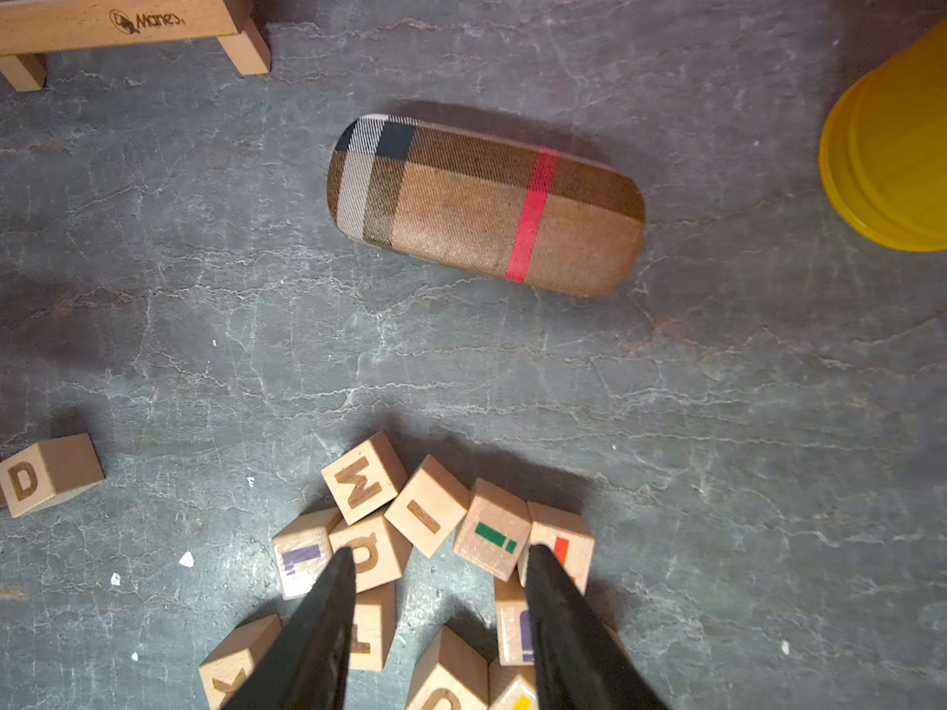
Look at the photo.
[request] With 4 inches more along my pointing direction, would I still be short of the wooden stand at <7, 31>? Return a boolean.
[reply] True
[request] Distance of the light-wood cube at <51, 471> from the lens? [inches]
[reply] Roughly 9 inches.
[request] Estimate how far the light-wood cube at <51, 471> sits to the left or right of the gripper tips. [inches]
[reply] Left: 9 inches.
[request] Before grasping the wooden stand at <7, 31>, what lateral and vertical alignment move is needed? [inches]
[reply] Left: 9 inches, then up: 5 inches.
[request] Estimate the left/right move needed to align the gripper with the brown case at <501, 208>. [inches]
[reply] Right: 1 inch.
